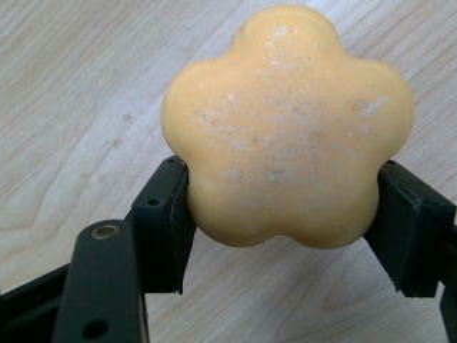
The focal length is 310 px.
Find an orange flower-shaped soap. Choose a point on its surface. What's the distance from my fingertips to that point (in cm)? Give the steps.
Where the fingertips would meet: pixel (273, 177), depth ~ 11.2 cm
Orange flower-shaped soap: pixel (289, 113), depth ~ 6.3 cm
Forward = object depth - fingertip depth = 6.3 - 11.2 = -4.9 cm
Right of the fingertips ~ -0.1 cm
Down from the fingertips ~ -1.4 cm
Straight-line distance = sqrt(forward**2 + right**2 + down**2) = sqrt((-4.9)**2 + (-0.1)**2 + (-1.4)**2) = 5.1 cm
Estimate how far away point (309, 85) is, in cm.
6.2
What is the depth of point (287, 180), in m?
0.07
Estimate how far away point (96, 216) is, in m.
0.14
